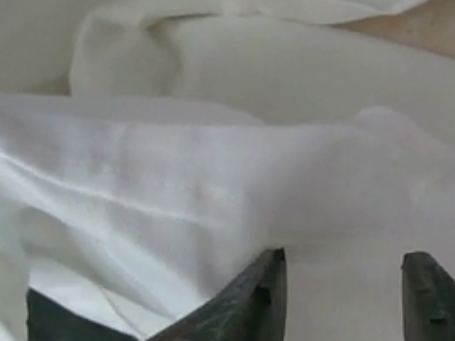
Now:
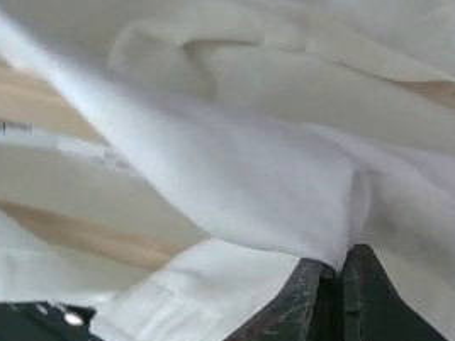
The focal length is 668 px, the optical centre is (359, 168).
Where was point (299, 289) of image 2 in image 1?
on the gripper
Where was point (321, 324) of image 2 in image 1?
on the gripper
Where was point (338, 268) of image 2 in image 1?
on the gripper
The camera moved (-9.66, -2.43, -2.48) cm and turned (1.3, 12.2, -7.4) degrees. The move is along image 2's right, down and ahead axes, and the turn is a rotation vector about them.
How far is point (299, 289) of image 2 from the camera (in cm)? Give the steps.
In image 1: it moves with the camera, so can't triangulate
Depth by eye ≈ 11.2 cm
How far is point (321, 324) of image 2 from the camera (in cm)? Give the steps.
In image 1: it moves with the camera, so can't triangulate
Depth by eye ≈ 9.7 cm
